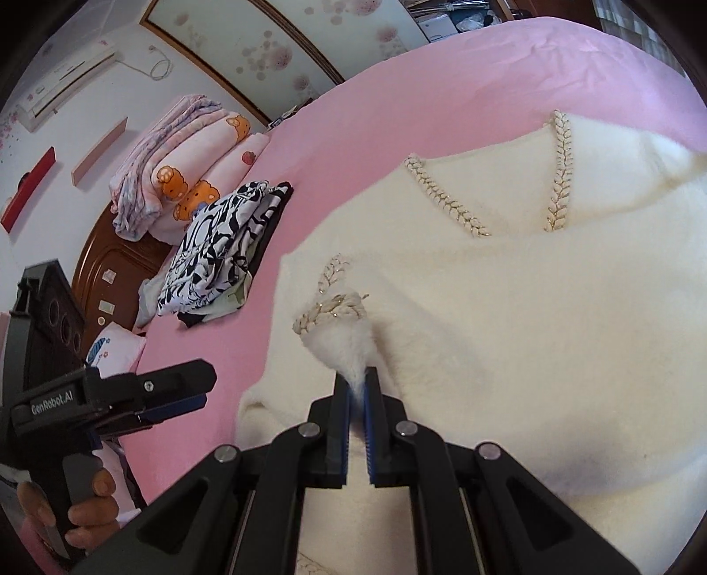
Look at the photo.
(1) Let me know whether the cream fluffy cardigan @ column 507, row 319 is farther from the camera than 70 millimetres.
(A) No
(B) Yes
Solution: B
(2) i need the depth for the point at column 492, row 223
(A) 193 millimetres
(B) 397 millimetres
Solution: A
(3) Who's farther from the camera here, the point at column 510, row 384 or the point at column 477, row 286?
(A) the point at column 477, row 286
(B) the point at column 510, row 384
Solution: A
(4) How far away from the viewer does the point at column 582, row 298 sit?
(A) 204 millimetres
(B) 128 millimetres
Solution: B
